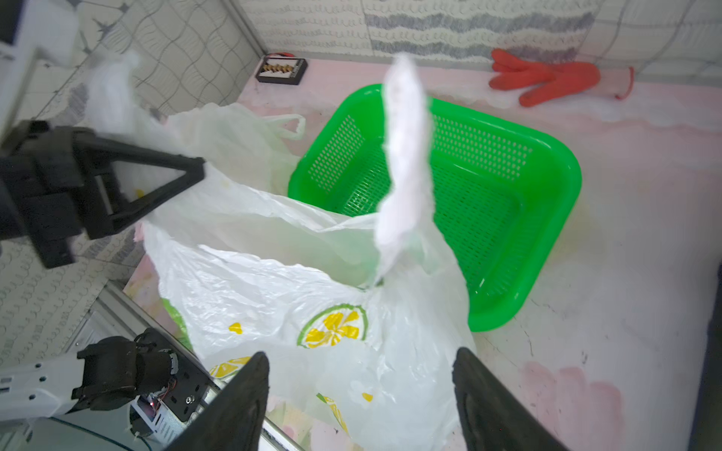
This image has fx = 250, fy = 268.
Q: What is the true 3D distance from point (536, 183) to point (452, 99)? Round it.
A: Around 24 centimeters
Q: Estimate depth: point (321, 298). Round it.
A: Around 18 centimeters
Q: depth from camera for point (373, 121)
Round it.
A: Around 49 centimeters
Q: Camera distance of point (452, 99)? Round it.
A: Around 51 centimeters
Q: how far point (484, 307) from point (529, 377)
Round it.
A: Around 11 centimeters
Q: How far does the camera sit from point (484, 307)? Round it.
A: Around 31 centimeters
